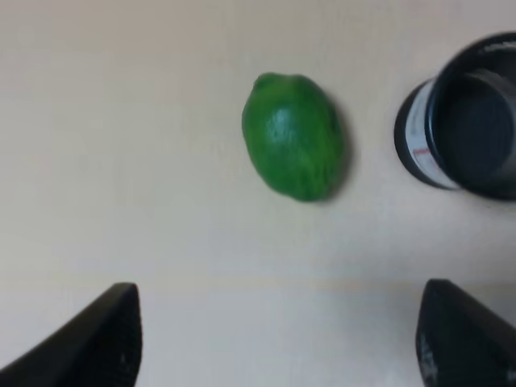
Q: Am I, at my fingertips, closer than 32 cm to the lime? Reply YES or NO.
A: YES.
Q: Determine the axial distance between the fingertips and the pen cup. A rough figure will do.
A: Roughly 14 cm.
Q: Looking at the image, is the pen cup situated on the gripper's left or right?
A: Right.
